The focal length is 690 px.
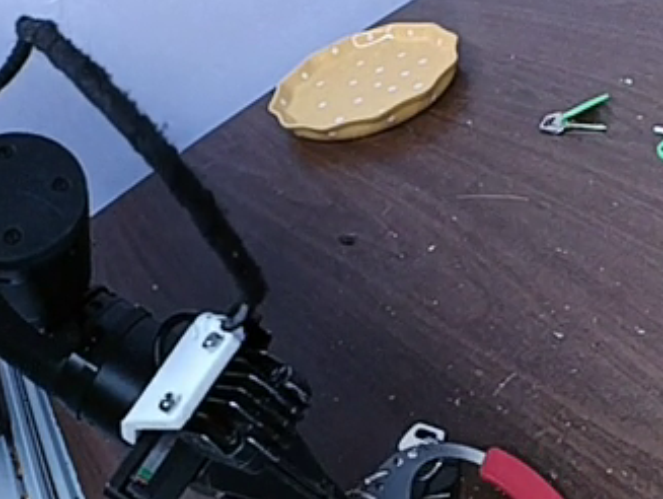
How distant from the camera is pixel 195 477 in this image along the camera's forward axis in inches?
10.33

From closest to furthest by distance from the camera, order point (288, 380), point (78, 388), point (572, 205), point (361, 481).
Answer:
point (288, 380), point (78, 388), point (361, 481), point (572, 205)

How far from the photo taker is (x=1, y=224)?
22.0 cm

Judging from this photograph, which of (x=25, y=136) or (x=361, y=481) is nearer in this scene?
(x=25, y=136)

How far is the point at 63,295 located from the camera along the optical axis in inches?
9.97

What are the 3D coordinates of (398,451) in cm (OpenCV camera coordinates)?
(3.7, 10.6, 35.4)

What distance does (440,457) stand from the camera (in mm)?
334

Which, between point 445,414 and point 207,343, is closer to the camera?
point 207,343

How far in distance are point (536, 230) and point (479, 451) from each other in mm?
171

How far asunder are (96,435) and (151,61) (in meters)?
0.46

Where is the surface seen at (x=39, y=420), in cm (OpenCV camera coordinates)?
(-22.1, 13.0, 47.9)

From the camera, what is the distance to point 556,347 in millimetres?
370

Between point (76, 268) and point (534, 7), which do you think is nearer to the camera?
point (76, 268)

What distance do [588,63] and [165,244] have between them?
1.359 ft

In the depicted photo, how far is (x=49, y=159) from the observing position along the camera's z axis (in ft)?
0.78

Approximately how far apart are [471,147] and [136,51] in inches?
15.89

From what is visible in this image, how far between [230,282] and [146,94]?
33.7cm

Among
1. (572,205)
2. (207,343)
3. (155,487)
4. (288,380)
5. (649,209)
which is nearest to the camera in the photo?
(288,380)

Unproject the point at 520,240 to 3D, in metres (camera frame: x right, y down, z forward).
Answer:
(0.125, -0.007, 0.446)

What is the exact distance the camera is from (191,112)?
2.606ft

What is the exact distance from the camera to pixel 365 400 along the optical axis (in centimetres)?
39.3

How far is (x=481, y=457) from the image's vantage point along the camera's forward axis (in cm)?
33.2

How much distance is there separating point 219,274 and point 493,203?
218 millimetres
